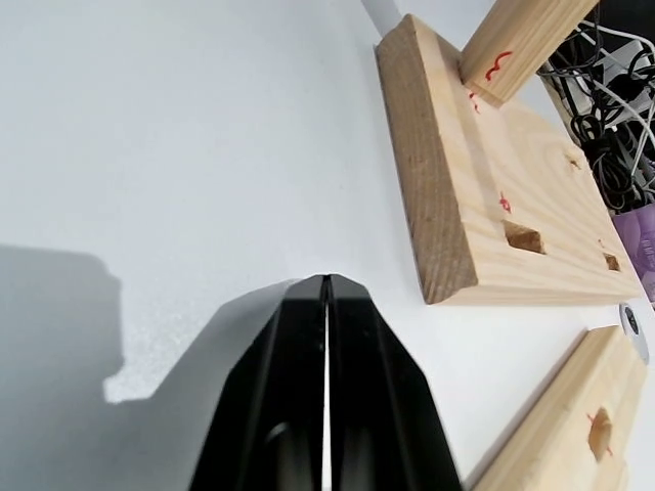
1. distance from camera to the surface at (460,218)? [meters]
around 0.126 meters
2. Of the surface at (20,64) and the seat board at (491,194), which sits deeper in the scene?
the seat board at (491,194)
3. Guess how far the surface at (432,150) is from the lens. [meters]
around 0.143 meters
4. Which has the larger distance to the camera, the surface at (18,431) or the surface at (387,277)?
the surface at (387,277)
